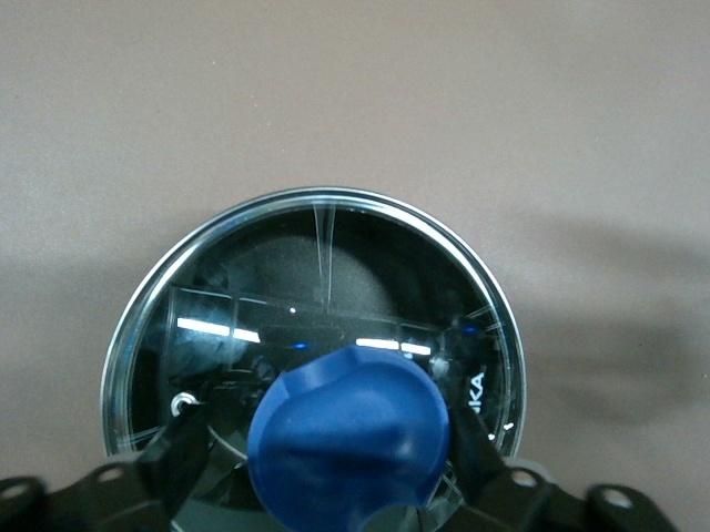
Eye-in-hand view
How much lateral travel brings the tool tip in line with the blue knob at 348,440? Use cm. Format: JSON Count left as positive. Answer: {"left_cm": -0.8}
